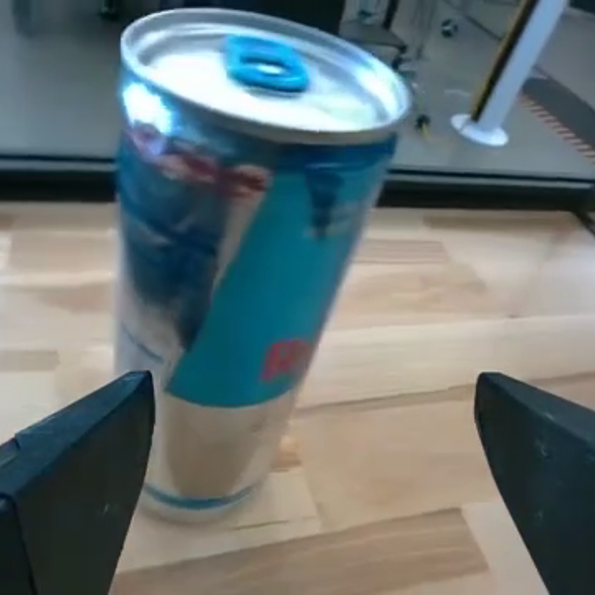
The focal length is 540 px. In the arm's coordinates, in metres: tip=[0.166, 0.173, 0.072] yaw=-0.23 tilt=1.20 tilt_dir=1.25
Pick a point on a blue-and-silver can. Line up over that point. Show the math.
Blue-and-silver can: pixel (242, 248)
Spot straight below the gripper: (242, 559)
Gap right in the picture ≈ -0.021 m
Gap up in the picture ≈ 0.011 m
Picture right, in the arm's axes = (cos(yaw), sin(yaw)) = (cos(-0.23), sin(-0.23)) = (0.974, -0.228)
Picture up, in the arm's axes = (-sin(yaw), cos(yaw)) = (0.228, 0.974)
Move = gap right * picture right + gap up * picture up = -0.021 * (0.974, -0.228) + 0.011 * (0.228, 0.974) = (-0.018, 0.016) m
Goal = tip + move = (0.166, 0.173) + (-0.018, 0.016) = (0.148, 0.189) m
Length of the move = sqrt((-0.018)^2 + 0.016^2) = 0.024 m
Lined up before the move (within 0.02 m)? 0.024 >= 0.02, so no
